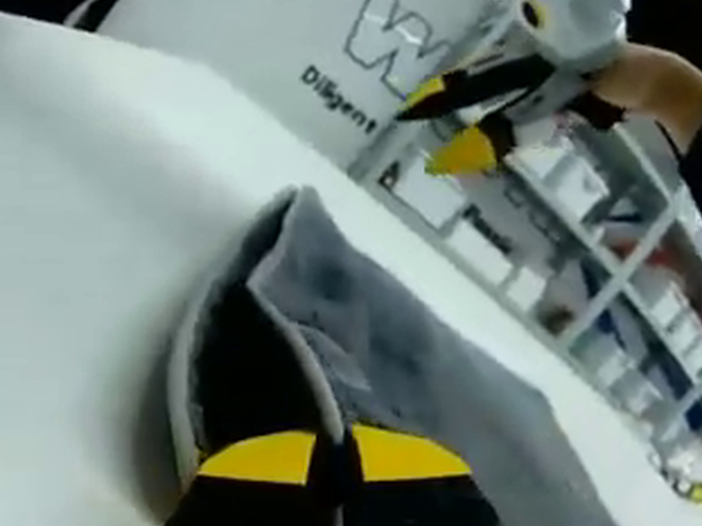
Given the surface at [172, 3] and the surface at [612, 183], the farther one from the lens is the surface at [612, 183].
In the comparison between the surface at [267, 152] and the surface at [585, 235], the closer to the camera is the surface at [267, 152].
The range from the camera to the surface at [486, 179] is 9.5 feet.
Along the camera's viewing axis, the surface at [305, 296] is 0.8 feet out.
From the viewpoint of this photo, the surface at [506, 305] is 8.5 feet away.
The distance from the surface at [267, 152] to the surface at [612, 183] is 10.0 feet.
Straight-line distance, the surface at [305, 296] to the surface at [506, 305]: 8.3 feet.
